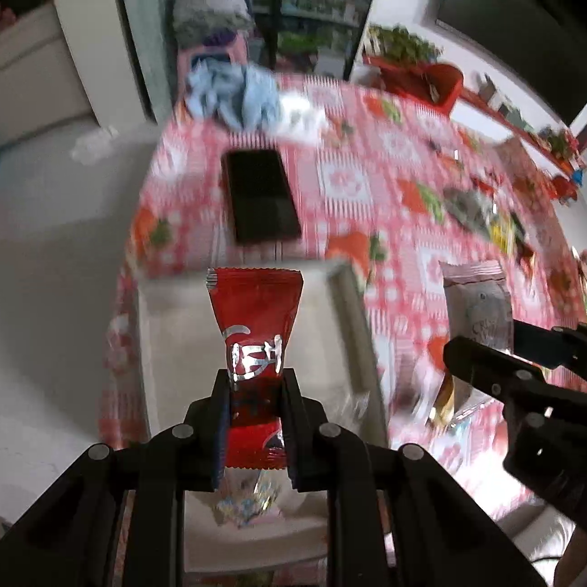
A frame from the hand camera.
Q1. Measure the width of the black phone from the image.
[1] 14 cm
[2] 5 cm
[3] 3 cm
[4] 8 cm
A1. 4

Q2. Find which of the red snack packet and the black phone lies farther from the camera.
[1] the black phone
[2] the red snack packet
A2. 1

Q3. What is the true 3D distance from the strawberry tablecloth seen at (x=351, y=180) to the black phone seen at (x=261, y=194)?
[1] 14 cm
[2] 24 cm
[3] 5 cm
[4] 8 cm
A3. 1

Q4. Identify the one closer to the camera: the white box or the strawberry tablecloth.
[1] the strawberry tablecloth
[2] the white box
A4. 2

